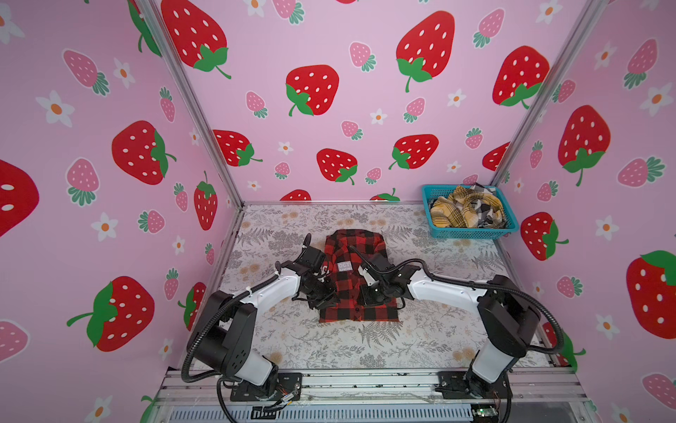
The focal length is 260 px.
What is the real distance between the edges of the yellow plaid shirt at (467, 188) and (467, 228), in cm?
20.9
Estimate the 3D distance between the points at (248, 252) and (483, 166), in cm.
106.8
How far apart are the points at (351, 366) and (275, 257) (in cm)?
50.1
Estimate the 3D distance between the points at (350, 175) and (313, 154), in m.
0.188
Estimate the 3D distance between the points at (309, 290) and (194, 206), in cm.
54.1
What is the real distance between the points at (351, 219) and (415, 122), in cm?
47.8
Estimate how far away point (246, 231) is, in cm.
113.3
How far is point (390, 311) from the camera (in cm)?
87.1
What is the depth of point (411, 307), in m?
0.911
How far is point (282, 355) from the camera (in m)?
0.815
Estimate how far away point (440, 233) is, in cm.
105.3
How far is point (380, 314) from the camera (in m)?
0.855
